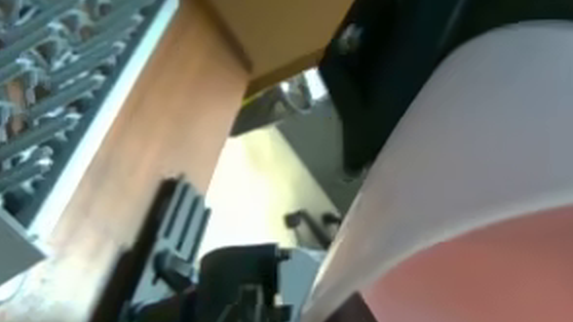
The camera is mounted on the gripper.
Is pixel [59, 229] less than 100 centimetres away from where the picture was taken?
yes
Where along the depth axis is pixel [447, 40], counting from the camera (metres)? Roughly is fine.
Looks like 0.16 metres.
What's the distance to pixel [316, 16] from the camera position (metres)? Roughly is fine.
It's about 0.91 metres away.
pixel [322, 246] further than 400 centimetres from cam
no
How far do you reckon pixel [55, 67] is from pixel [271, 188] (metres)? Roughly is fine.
Looks like 2.06 metres.
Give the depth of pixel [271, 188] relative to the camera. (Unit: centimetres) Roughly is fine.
It's about 262 centimetres away.
